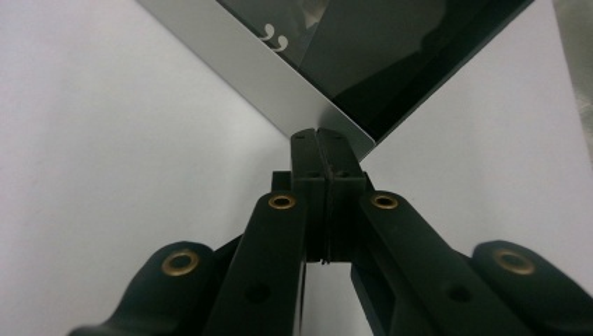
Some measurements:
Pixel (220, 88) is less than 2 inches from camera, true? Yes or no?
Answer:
no
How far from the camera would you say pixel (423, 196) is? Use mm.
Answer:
It's roughly 121 millimeters from the lens.
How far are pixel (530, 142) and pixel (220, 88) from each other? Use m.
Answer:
Around 0.139 meters, point to point.
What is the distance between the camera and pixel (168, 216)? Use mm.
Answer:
I'd estimate 104 millimeters.
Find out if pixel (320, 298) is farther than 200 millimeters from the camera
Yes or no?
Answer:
no
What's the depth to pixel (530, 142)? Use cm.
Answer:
Pixel (530, 142) sits about 13.7 centimeters away.
